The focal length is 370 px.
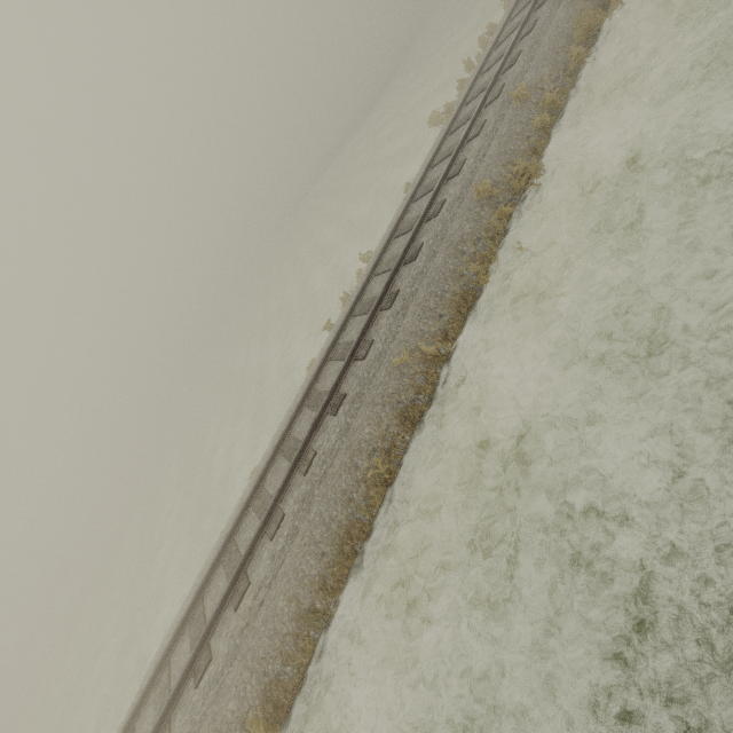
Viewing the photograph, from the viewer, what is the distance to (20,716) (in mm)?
24578

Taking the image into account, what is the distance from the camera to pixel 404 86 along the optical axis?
112ft

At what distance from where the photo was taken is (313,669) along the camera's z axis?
5.95 meters

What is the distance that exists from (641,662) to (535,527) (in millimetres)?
1569

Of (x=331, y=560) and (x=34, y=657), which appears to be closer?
(x=331, y=560)

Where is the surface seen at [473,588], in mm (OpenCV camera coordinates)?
(1471, 3045, 5035)

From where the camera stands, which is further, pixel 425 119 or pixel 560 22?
pixel 425 119

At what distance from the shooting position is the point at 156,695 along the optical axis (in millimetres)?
7926

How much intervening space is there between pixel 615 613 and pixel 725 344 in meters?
3.20

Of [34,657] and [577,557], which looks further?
[34,657]

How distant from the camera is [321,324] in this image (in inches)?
688

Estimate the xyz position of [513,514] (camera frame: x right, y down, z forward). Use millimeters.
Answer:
(2055, 2071, 5117)

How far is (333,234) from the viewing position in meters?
25.8

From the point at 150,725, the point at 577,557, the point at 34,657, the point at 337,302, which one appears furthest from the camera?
the point at 34,657

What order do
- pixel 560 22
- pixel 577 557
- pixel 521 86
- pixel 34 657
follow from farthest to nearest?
pixel 34 657 > pixel 560 22 > pixel 521 86 > pixel 577 557

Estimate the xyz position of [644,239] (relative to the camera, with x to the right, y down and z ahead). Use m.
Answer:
(4.31, -1.97, 5.69)

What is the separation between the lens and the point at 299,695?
19.2 ft

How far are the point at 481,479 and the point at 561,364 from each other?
220 centimetres

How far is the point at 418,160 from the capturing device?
17.5 meters

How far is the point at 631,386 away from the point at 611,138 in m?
5.81

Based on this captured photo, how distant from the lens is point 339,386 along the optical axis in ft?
28.1
